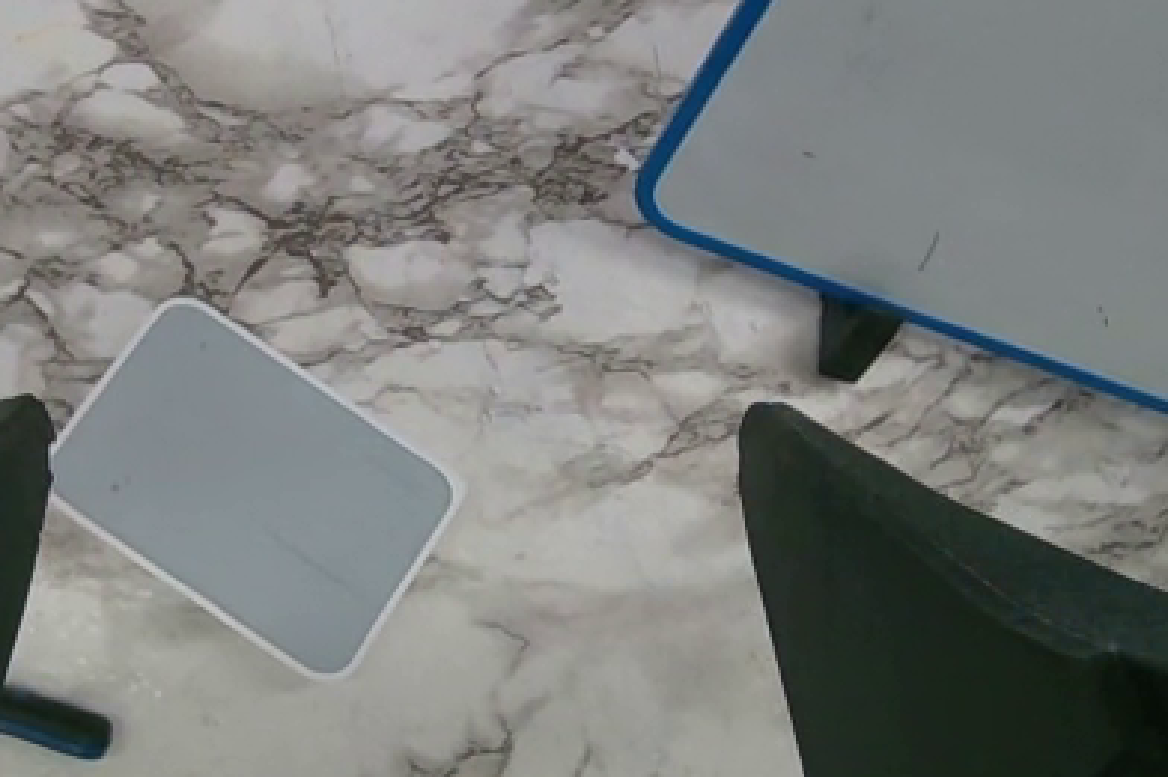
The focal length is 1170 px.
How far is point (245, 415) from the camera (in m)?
0.329
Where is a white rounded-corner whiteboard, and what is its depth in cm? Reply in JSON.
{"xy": [260, 492], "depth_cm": 32.4}
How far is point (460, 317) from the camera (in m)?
0.368
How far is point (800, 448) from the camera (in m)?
0.126
